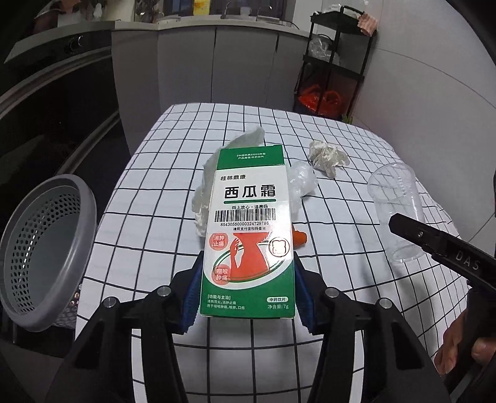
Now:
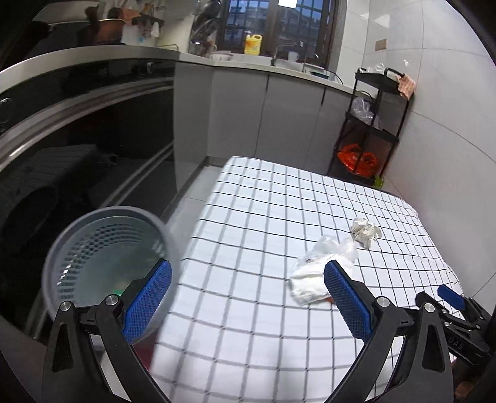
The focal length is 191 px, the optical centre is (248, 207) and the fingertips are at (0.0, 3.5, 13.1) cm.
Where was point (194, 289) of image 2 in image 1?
[108, 245]
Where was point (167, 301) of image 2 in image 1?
[81, 265]
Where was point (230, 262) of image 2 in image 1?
[148, 209]
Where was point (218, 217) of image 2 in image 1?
[143, 163]
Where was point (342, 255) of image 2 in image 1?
[293, 181]
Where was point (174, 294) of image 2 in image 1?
[89, 255]
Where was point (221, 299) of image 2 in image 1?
[135, 255]
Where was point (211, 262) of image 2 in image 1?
[128, 212]
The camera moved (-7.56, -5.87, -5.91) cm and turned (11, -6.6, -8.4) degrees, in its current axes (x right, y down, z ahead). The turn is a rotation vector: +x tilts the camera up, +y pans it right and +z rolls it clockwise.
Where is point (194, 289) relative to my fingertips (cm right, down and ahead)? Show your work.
Same point in image 1: (108, 245)
Lens distortion: too large to triangulate
Depth ≈ 24.5 cm
Right of the camera ≈ -7.6 cm
Down from the camera ≈ 11.5 cm
From the fingertips = (right, down, depth) - fingertips = (-7.6, 11.5, 24.5) - (0.0, 3.5, 13.1) = (-7.6, 8.0, 11.4) cm
Between the fingers? no
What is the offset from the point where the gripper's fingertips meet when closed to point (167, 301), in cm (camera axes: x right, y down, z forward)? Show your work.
Same point in image 1: (81, 265)
Lens distortion: too large to triangulate
Depth ≈ 21.0 cm
Right of the camera ≈ -10.5 cm
Down from the camera ≈ 12.3 cm
From the fingertips = (right, down, depth) - fingertips = (-10.5, 12.3, 21.0) - (0.0, 3.5, 13.1) = (-10.5, 8.8, 7.9) cm
Between the fingers? no
